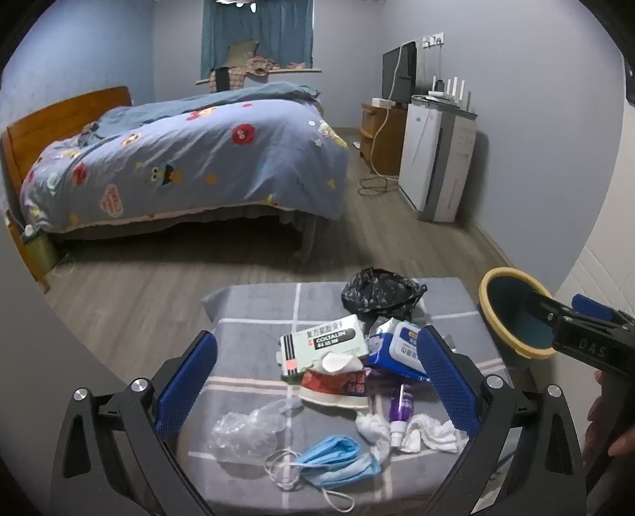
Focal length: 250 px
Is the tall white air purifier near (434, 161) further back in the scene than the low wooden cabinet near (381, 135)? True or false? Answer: False.
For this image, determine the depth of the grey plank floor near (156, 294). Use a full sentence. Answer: The estimated depth of the grey plank floor near (156, 294) from the camera is 75.4 centimetres.
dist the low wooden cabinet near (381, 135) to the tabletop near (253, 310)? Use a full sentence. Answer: Taking depth into account, the low wooden cabinet near (381, 135) and the tabletop near (253, 310) are 151.0 centimetres apart.
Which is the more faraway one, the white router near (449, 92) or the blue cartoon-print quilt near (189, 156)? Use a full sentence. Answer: Ranking the white router near (449, 92) and the blue cartoon-print quilt near (189, 156) by depth, the farther comes out as the white router.
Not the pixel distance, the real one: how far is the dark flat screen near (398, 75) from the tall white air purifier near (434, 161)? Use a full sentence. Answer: A string stretched from the dark flat screen near (398, 75) to the tall white air purifier near (434, 161) would measure 82.8 centimetres.
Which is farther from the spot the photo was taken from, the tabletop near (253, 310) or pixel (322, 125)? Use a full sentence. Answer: From the camera's viewpoint, the farther of the tabletop near (253, 310) and pixel (322, 125) is pixel (322, 125).
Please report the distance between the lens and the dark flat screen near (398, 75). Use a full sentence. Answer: The dark flat screen near (398, 75) appears at a camera distance of 126.3 centimetres.
